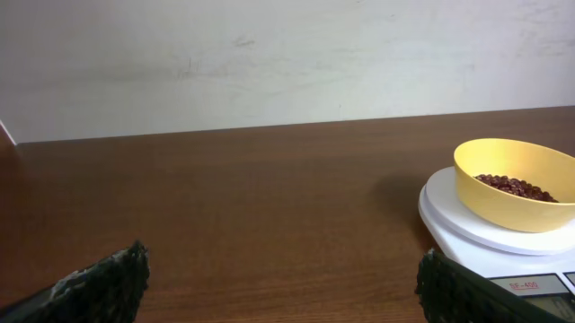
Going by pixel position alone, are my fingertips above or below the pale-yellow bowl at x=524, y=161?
Below
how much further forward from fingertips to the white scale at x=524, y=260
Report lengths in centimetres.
12.7 centimetres
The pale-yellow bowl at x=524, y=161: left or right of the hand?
Right
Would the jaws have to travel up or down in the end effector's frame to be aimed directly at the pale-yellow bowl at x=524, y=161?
Down
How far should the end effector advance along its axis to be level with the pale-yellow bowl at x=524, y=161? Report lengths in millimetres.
223 millimetres
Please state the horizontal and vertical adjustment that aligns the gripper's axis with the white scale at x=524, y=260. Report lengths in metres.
Right: 0.216 metres / down: 0.125 metres
